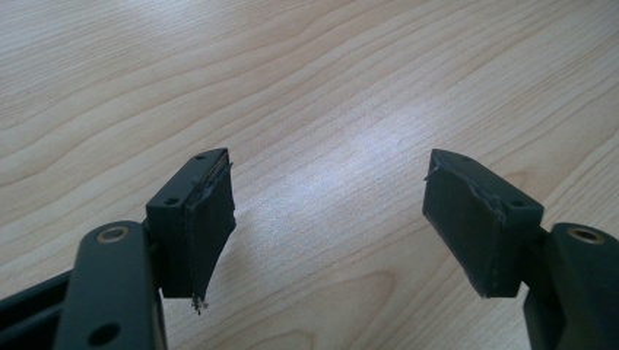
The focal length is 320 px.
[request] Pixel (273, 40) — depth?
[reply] Approximately 6.5 in.
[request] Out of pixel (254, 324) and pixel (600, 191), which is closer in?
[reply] It's pixel (254, 324).
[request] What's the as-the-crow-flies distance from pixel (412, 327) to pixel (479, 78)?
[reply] Close to 5.1 in.
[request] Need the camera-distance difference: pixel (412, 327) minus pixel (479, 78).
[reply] Just about -2.0 in.
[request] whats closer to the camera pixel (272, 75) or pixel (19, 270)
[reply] Pixel (19, 270), I think.
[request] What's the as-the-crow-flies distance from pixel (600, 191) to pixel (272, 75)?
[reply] Estimated: 6.3 in.
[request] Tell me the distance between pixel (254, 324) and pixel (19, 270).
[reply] They're about 3.4 in apart.
